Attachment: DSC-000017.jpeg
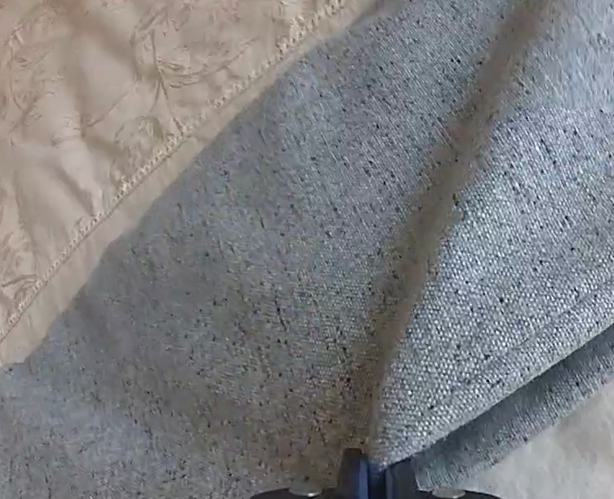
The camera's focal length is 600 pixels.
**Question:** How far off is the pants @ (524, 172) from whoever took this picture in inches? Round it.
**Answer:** 6 in.

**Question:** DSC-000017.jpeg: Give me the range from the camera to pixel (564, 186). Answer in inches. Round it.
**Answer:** 6 in.

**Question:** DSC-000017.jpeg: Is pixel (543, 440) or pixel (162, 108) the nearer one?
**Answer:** Pixel (543, 440).

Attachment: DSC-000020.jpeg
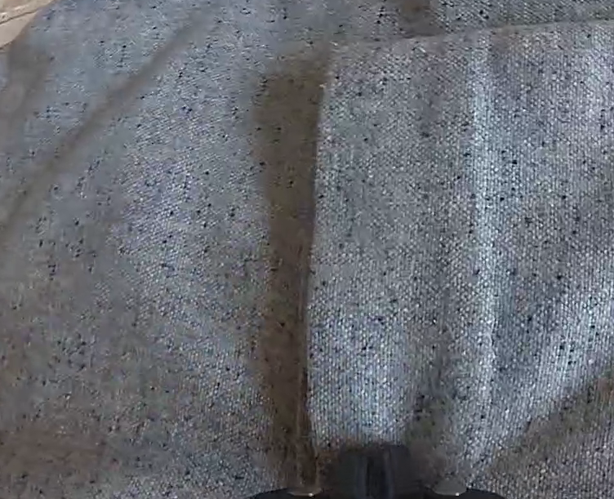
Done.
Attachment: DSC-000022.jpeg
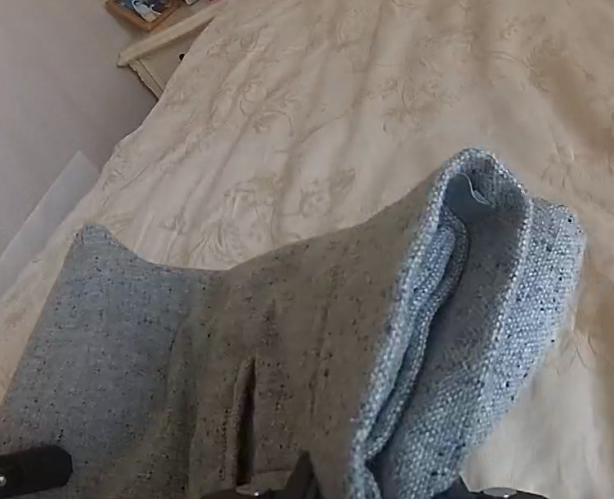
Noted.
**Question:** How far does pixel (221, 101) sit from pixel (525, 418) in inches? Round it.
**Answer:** 27 in.

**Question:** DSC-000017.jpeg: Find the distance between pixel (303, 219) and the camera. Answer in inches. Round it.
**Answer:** 8 in.

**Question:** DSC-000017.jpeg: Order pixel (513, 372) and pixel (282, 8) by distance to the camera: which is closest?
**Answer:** Pixel (513, 372).

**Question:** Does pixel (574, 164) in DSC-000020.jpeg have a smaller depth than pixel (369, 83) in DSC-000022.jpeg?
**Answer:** Yes.

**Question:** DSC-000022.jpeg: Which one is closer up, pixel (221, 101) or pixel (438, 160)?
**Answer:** Pixel (438, 160).

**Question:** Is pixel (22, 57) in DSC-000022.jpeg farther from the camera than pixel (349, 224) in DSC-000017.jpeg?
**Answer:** Yes.

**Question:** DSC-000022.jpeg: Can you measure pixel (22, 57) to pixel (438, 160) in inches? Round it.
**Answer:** 62 in.

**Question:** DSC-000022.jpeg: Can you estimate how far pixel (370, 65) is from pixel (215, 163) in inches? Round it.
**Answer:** 9 in.

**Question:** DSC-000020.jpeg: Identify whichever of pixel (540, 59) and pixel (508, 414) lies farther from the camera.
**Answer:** Pixel (540, 59).

